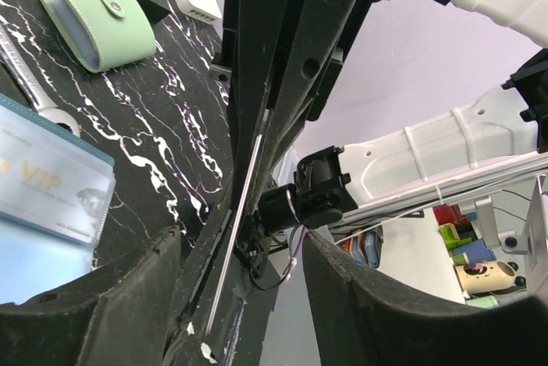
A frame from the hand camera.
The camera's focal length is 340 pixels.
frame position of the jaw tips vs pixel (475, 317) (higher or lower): higher
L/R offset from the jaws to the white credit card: left: 13.8 centimeters
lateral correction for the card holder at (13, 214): left
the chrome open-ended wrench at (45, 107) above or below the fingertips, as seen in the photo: above
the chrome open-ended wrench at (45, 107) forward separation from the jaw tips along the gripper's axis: 13.9 centimeters
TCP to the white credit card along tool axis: 6.6 centimeters
